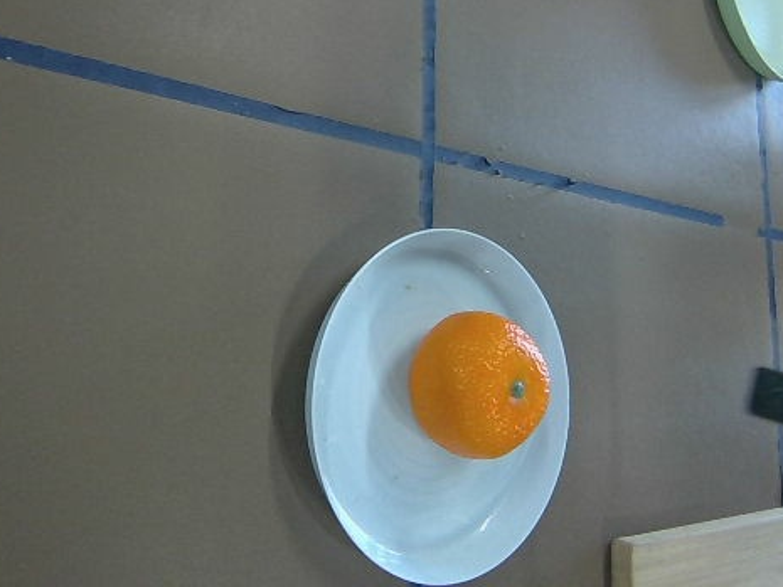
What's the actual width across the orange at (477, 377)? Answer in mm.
About 73mm

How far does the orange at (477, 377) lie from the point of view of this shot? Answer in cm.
About 39.8cm

